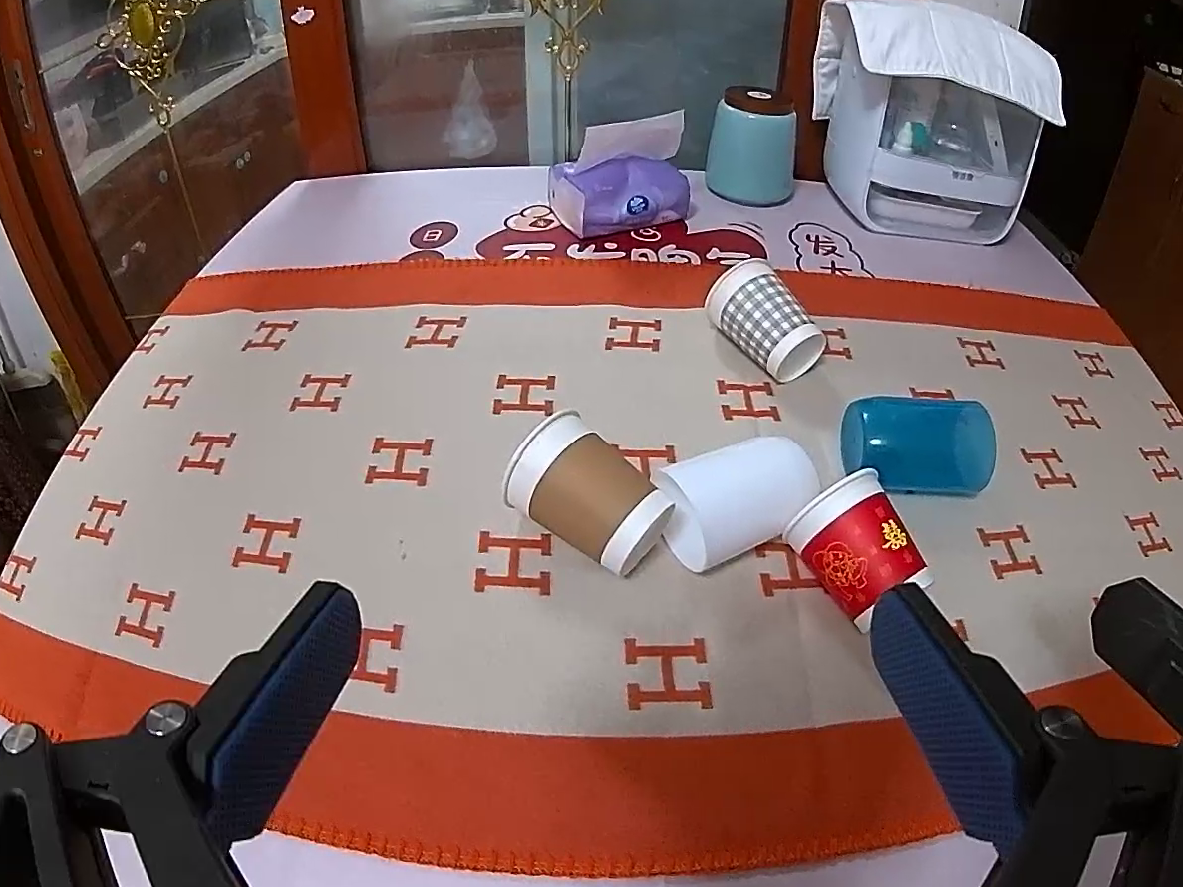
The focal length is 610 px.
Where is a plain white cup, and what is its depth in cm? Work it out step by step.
Location: (739, 500)
Edge pixels: (666, 526), (817, 472)
Size in pixels = √((817 − 666)² + (526 − 472)²) = 160 px
Real size ≈ 9.7 cm
Distance = focal length × real size / size in pixels = 610 × 9.7 / 160 = 37.0 cm
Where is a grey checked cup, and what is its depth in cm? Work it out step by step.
Location: (763, 321)
Edge pixels: (723, 273), (804, 373)
Size in pixels = √((804 − 723)² + (373 − 273)²) = 129 px
Real size ≈ 10.4 cm
Distance = focal length × real size / size in pixels = 610 × 10.4 / 129 = 49.2 cm
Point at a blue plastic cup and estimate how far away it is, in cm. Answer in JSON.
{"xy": [918, 445], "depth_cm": 37.6}
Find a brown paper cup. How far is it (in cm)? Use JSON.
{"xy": [589, 490], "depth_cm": 33.3}
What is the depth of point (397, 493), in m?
0.40
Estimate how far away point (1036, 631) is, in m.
0.32
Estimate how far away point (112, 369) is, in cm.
106.2
